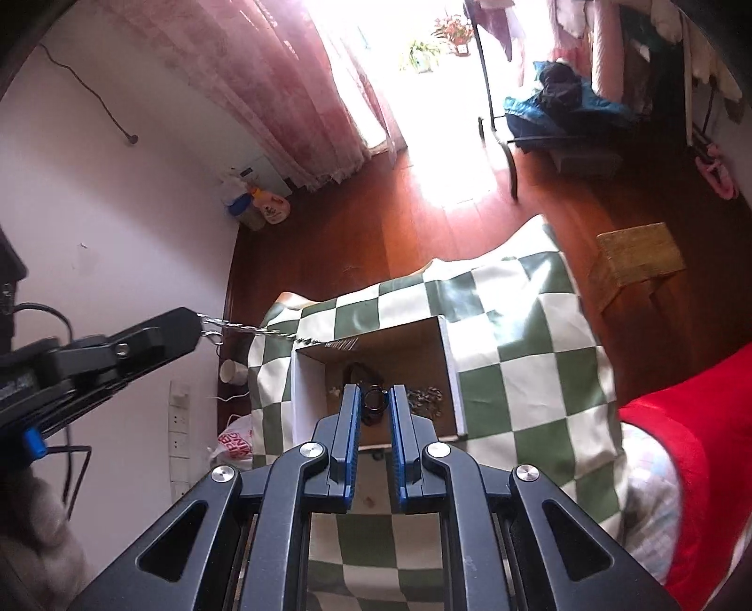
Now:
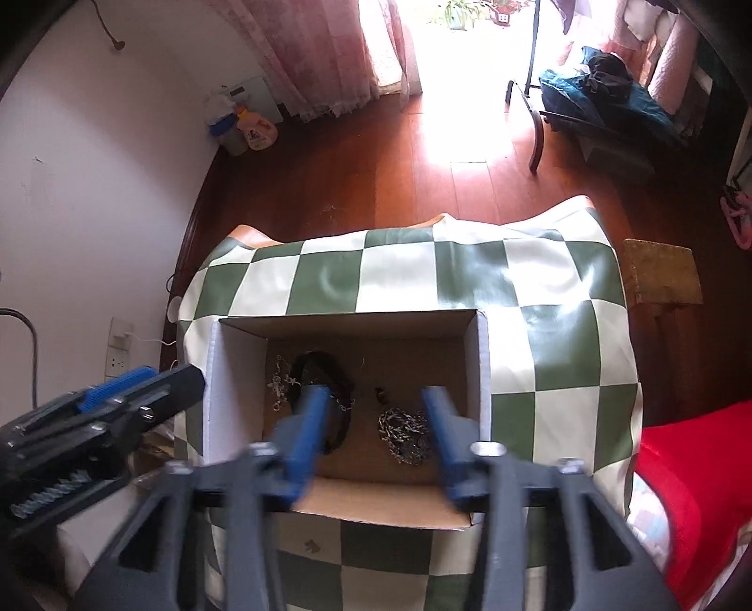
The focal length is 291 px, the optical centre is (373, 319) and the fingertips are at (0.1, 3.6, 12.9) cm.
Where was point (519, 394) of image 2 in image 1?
[488, 366]
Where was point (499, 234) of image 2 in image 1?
[469, 266]
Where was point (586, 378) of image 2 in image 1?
[540, 348]
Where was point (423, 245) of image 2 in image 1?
[417, 286]
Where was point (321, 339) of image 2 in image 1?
[359, 355]
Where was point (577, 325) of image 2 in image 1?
[529, 314]
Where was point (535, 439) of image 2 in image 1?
[507, 394]
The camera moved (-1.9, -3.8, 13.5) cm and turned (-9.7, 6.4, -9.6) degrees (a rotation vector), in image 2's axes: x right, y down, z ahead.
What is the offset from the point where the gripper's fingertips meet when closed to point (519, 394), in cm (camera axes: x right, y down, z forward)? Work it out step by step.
Match in image 1: (488, 366)
Lens distortion: too large to triangulate
Estimated depth ~ 19.5 cm
Right of the camera ~ 11.0 cm
Down from the camera ~ 5.6 cm
From the fingertips = (right, down, depth) - fingertips = (11.0, 5.6, 19.5) - (0.1, 3.6, 12.9) = (10.9, 2.0, 6.6) cm
Between the fingers? no
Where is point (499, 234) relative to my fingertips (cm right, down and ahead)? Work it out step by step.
Match in image 1: (469, 266)
Lens distortion: too large to triangulate
Estimated depth ~ 27.7 cm
Right of the camera ~ 13.3 cm
Down from the camera ~ -8.9 cm
From the fingertips = (right, down, depth) - fingertips = (13.3, -8.9, 27.7) - (0.1, 3.6, 12.9) = (13.2, -12.5, 14.8) cm
Between the fingers? no
